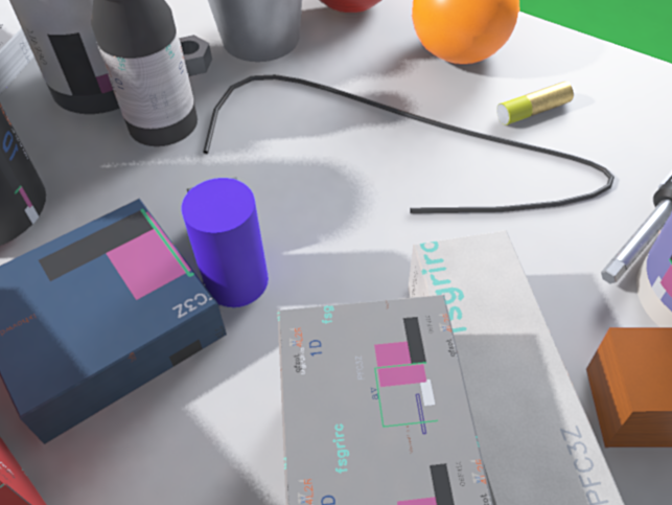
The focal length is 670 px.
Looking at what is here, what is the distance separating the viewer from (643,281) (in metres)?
0.330

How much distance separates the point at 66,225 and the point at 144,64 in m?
0.098

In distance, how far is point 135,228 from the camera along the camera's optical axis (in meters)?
0.333

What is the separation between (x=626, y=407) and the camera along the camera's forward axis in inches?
10.43

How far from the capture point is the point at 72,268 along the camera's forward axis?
319 millimetres

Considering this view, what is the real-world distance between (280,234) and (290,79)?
129 millimetres

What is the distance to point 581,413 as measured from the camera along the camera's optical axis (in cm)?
25.8

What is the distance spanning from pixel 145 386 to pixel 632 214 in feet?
0.893

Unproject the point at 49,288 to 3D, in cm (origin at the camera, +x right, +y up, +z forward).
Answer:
(-13.1, -1.6, 31.2)

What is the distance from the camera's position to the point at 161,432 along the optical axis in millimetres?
299

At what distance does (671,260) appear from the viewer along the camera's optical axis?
0.986ft

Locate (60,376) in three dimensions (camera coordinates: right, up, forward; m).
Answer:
(-0.115, -0.052, 0.285)

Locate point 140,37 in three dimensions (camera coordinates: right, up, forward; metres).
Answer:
(-0.101, 0.112, 0.349)

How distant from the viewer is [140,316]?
0.302m

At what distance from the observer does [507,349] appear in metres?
0.276
